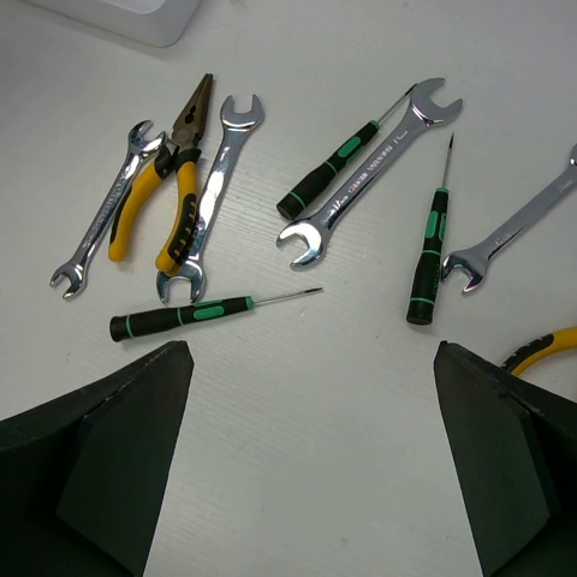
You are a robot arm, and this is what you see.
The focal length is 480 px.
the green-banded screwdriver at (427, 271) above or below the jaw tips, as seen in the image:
above
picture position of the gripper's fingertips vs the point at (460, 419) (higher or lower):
higher
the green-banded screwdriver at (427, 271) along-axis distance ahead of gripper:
13.1 cm
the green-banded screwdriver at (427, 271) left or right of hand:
right
